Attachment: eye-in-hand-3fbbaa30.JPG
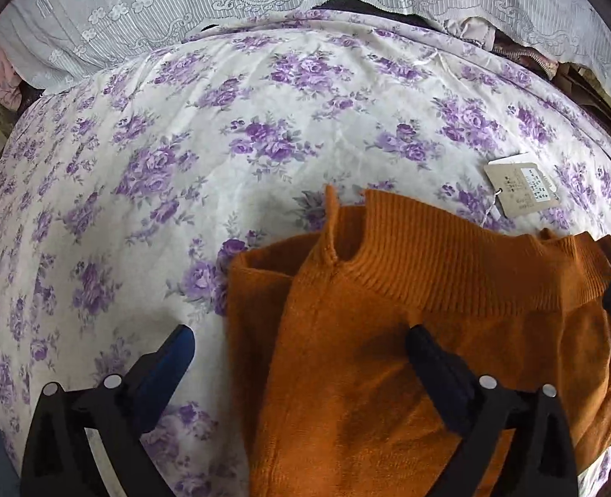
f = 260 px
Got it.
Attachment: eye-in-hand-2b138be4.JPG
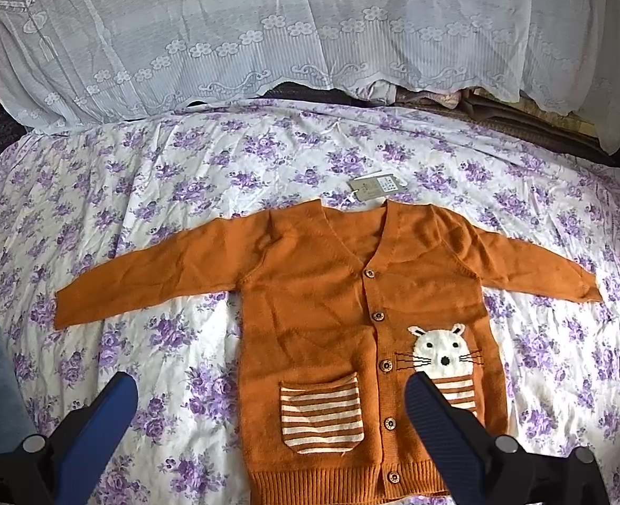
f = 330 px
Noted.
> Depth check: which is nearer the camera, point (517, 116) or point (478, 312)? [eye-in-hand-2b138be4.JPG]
point (478, 312)
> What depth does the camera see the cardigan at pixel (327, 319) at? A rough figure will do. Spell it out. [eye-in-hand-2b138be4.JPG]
thirty-seven centimetres
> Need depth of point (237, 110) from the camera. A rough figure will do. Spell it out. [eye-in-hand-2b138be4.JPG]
sixty-eight centimetres
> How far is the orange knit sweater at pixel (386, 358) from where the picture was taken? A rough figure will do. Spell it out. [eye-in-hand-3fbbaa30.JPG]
ten centimetres
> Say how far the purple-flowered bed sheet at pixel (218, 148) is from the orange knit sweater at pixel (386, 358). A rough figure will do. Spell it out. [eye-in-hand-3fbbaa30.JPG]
sixteen centimetres
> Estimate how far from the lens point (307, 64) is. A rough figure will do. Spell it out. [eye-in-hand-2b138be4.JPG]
sixty-five centimetres
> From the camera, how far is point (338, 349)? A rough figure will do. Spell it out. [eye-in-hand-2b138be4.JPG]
thirty-three centimetres
